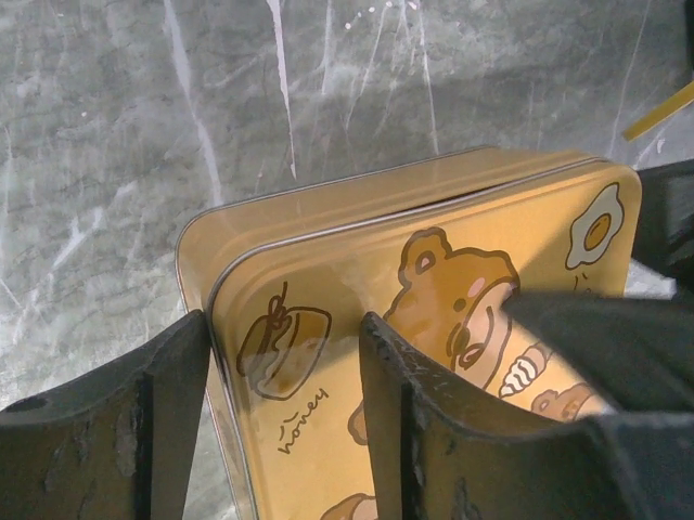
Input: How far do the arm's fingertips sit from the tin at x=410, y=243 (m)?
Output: 0.047 metres
